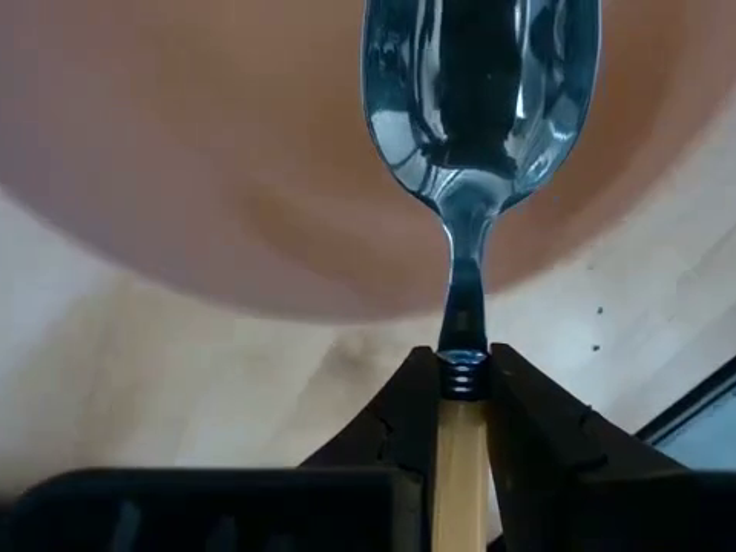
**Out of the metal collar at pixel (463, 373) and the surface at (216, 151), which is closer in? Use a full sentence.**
Of the metal collar at pixel (463, 373) and the surface at (216, 151), the camera is closer to the metal collar at pixel (463, 373).

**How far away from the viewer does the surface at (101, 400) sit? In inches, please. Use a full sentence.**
The surface at (101, 400) lies at roughly 10.3 inches from the camera.

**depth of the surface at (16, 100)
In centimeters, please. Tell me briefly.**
The depth of the surface at (16, 100) is 16.5 centimeters.

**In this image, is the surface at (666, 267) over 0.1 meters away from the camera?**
Yes.

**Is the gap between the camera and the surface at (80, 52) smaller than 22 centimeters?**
Yes.

